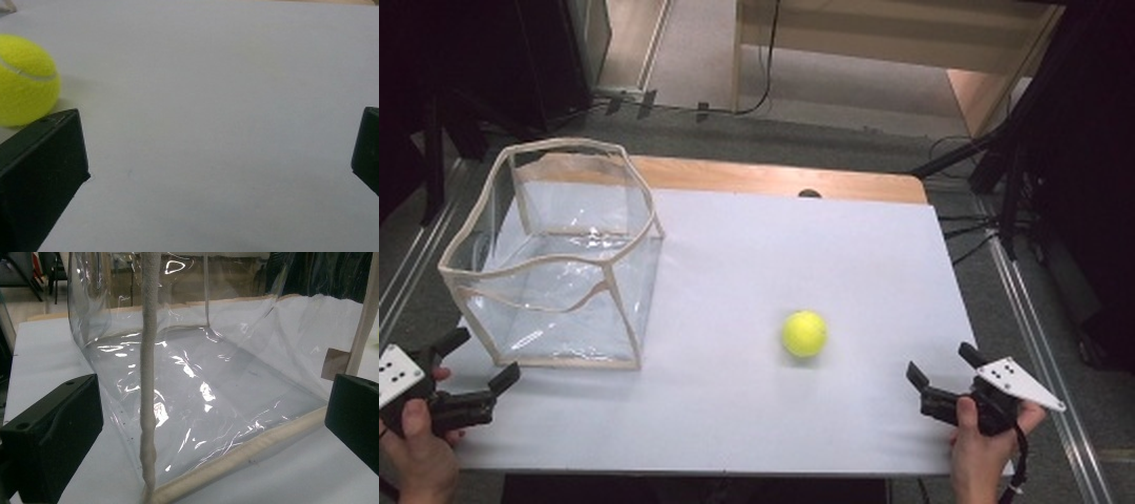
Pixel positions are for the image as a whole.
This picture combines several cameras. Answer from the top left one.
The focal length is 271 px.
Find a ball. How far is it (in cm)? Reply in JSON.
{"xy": [2, 80], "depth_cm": 17.1}
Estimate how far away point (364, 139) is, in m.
0.083
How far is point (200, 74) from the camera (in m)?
0.247
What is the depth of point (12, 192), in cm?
5.7
